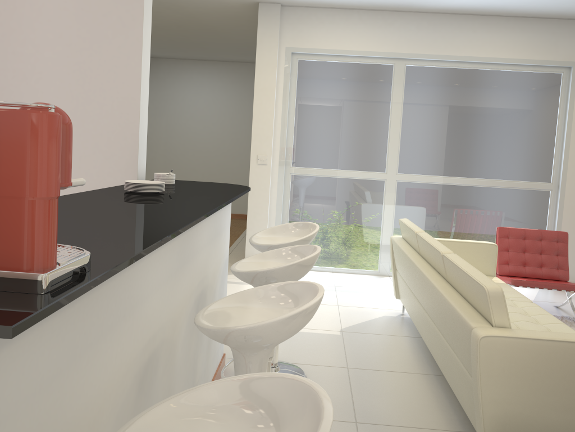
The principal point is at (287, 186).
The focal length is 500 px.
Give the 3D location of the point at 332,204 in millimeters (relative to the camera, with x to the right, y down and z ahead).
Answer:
(551, 220, 6139)

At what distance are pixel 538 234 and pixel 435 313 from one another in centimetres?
272

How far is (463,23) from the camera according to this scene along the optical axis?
584 centimetres

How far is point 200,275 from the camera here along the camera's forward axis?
2437 millimetres

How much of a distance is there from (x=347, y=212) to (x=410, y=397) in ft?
10.5

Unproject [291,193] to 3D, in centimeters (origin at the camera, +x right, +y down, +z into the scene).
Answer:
(5, 9, 616)

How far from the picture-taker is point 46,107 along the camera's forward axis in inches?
34.0

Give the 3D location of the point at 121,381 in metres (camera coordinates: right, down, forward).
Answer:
(-0.48, 0.57, 1.45)

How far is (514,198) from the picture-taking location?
602 cm

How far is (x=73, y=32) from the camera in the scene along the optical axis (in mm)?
3221

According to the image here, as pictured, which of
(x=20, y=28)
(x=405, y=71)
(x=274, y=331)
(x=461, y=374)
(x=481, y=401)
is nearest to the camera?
(x=274, y=331)

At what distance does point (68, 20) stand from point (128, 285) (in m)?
2.42

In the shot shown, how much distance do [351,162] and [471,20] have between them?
2.17 metres

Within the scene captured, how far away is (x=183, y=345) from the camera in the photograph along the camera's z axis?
2193 mm

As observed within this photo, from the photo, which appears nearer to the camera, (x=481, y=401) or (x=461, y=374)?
(x=481, y=401)

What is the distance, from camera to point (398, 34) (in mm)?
5887

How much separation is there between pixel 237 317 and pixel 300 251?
898 mm

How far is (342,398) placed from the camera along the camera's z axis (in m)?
3.02

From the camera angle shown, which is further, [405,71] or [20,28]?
[405,71]

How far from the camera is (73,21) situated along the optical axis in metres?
3.22

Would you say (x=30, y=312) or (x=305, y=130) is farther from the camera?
(x=305, y=130)

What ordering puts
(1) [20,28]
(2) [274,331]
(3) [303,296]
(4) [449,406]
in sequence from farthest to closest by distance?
(1) [20,28] → (4) [449,406] → (3) [303,296] → (2) [274,331]

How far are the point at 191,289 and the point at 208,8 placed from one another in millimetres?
4877
